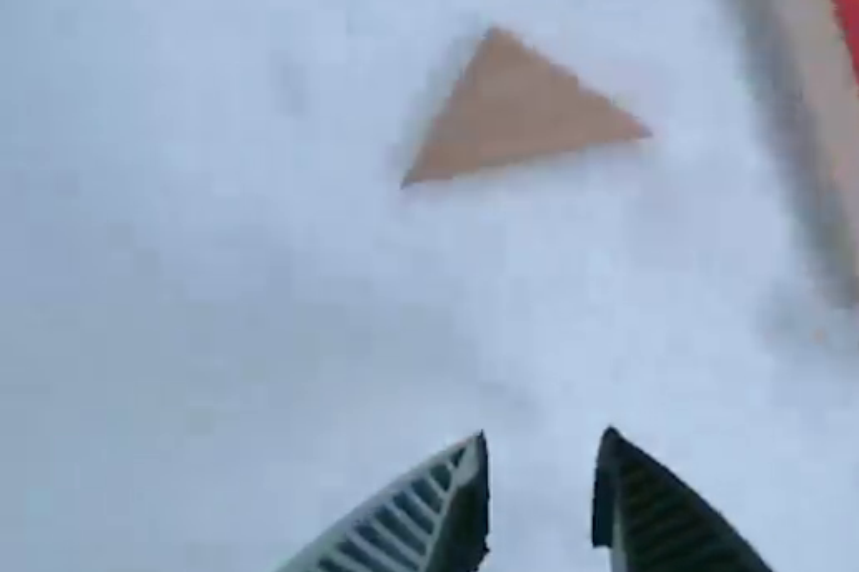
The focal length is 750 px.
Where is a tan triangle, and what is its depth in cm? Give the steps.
Pixel: (515, 103)
Edges: (500, 29), (527, 162)
Size in the image = √((527 − 500)² + (162 − 29)²) = 136 px
Physical size ≈ 2.4 cm
Distance from the camera = focal length × physical size / size in the image = 750 × 2.4 / 136 = 13.2 cm
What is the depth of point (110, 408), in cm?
17.2
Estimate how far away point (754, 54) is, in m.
0.140
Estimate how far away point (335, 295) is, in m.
0.160
